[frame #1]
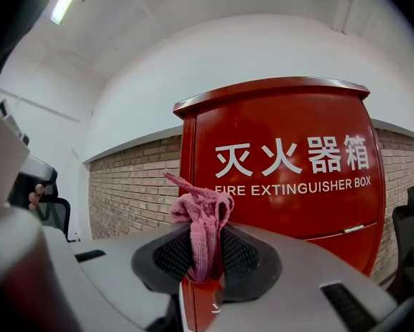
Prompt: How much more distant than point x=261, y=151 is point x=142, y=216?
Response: 60.4 cm.

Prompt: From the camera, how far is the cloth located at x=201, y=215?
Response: 9.1 cm.

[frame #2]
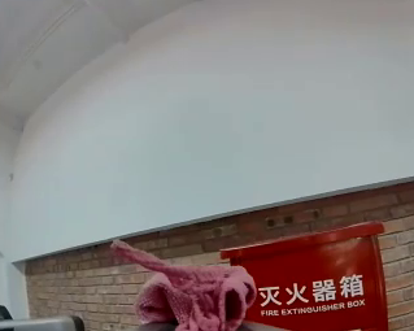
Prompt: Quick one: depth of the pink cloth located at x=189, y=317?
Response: 7.4 cm.

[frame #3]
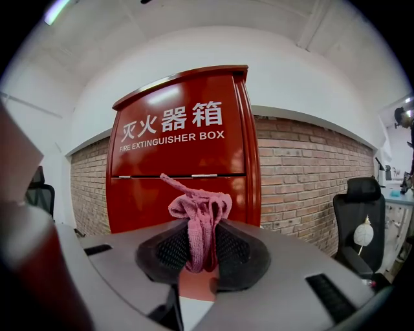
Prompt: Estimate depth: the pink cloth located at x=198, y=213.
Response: 9.1 cm.

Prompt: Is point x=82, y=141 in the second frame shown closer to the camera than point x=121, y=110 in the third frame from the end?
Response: No.

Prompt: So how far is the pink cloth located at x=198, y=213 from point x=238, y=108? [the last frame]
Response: 16.0 cm.

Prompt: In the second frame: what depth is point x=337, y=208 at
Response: 73.6 cm.

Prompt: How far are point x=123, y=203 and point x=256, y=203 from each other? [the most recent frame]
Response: 24.9 cm.

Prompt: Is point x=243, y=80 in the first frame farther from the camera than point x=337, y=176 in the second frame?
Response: No.

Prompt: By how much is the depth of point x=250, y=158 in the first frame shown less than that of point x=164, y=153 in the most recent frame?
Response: 2.6 cm.

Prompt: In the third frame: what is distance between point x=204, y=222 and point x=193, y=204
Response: 2.0 cm.

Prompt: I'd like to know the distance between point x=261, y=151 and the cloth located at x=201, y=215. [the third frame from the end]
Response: 9.8 cm.

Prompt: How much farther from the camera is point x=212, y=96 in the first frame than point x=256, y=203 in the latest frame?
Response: 2.9 cm.

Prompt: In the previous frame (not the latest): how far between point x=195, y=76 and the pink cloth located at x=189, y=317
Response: 120.9 cm.

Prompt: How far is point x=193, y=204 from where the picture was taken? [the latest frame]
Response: 9.5 cm.

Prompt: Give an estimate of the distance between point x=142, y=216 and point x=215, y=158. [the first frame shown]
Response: 87.0 cm.

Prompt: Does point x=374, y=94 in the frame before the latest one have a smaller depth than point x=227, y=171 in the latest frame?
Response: No.

